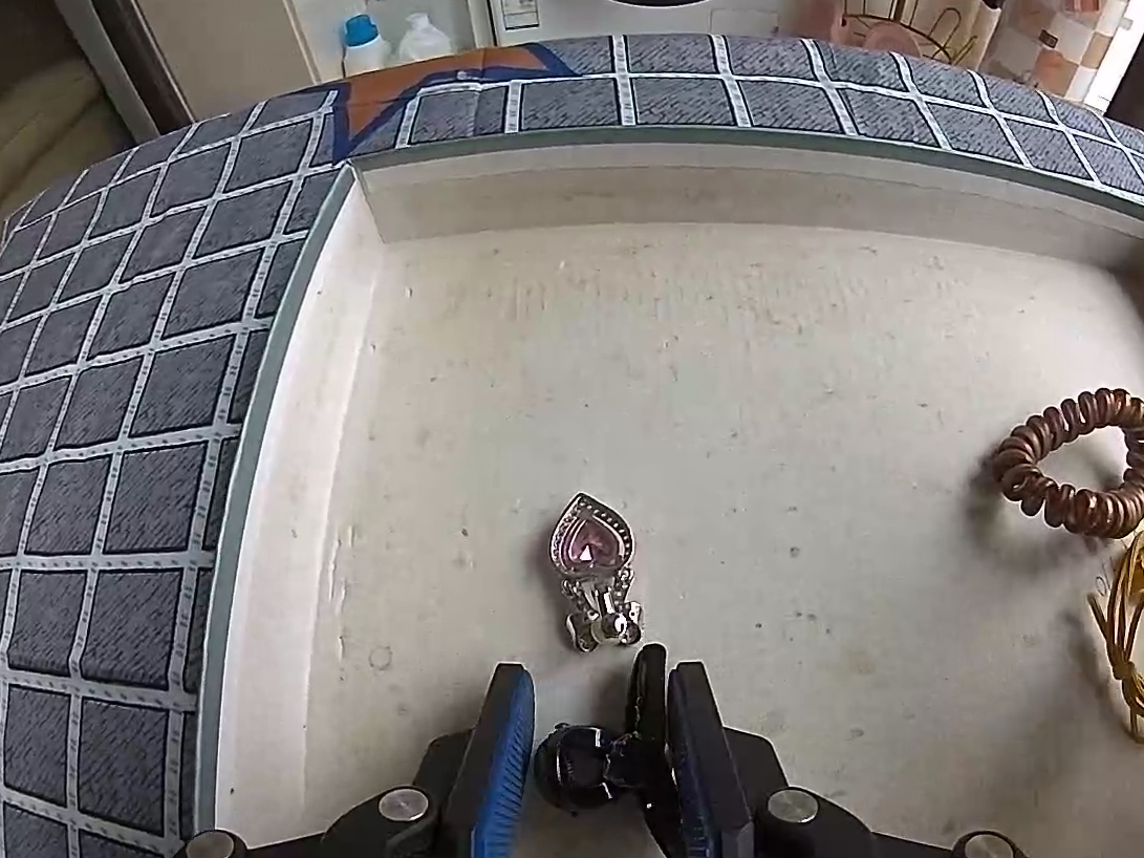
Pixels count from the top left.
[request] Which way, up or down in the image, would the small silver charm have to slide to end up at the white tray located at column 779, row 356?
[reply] up
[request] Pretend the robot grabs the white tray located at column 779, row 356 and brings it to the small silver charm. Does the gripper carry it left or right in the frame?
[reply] left
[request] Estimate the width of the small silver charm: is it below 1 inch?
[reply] yes
